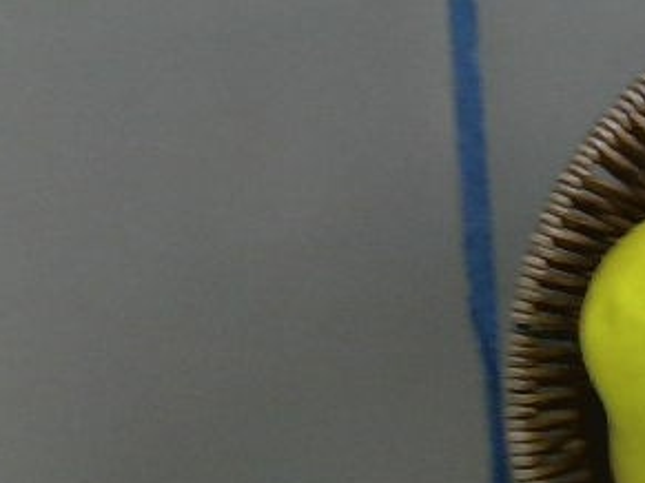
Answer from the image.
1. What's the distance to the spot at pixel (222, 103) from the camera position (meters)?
I'd estimate 0.367 m.
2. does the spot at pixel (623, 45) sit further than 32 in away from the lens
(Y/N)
N.
